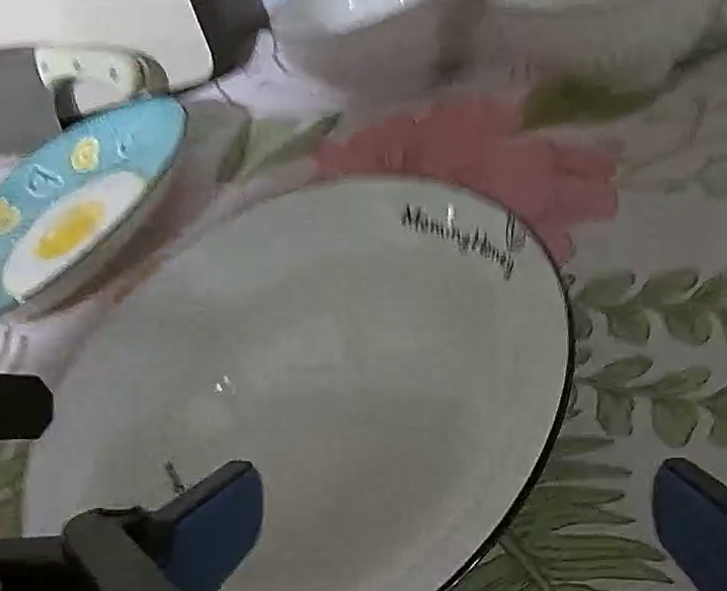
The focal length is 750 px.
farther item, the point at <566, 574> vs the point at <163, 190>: The point at <163, 190>
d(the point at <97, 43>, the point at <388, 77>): 28.8 cm
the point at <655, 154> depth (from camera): 32.2 cm
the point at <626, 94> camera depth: 35.4 cm
